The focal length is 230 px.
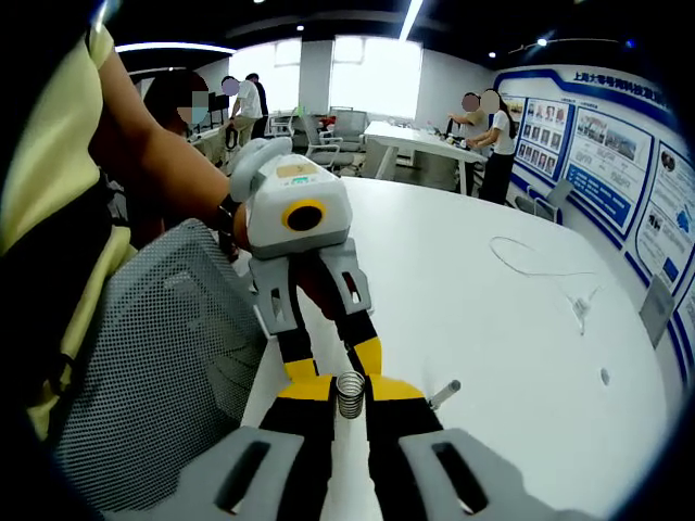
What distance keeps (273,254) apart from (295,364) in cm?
8.2

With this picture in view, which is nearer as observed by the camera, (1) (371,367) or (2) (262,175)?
(2) (262,175)

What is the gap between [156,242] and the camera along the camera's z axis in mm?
154

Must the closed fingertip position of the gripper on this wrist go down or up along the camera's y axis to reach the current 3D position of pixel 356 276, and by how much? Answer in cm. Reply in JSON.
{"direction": "up", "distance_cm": 5.6}

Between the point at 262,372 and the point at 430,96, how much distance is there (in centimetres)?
477.2

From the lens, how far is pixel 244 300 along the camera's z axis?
0.246m

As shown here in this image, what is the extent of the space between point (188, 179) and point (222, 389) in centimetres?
24.7

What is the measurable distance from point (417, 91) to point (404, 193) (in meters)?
4.144

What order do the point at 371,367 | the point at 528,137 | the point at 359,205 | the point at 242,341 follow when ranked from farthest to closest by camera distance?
the point at 528,137 > the point at 359,205 > the point at 242,341 > the point at 371,367

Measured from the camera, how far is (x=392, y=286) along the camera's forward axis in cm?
34.6

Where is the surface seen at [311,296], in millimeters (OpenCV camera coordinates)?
(-38, 26, 212)

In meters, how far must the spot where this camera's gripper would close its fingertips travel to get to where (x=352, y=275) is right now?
0.077

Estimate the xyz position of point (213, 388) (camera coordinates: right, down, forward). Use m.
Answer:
(-0.148, 0.127, 0.189)

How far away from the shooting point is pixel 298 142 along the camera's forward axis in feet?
12.363

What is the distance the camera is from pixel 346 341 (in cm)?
16.1

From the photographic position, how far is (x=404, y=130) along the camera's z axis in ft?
7.999

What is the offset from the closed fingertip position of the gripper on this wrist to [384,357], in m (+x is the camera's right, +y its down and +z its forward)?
(0.035, 0.042, 0.128)

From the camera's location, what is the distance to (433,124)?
354.9 centimetres

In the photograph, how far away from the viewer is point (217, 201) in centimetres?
22.3

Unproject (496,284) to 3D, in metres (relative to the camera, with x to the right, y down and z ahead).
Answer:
(0.270, 0.029, 0.365)

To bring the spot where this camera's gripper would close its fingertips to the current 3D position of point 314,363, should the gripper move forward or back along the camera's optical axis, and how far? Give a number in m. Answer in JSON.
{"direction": "forward", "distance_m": 0.026}

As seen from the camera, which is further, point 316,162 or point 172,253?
point 316,162

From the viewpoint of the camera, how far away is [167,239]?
0.163 meters

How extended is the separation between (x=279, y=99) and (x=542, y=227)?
491.4 centimetres

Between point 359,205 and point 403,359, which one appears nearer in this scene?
point 403,359

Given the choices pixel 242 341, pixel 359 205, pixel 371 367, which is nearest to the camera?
pixel 371 367

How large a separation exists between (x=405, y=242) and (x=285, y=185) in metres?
0.347
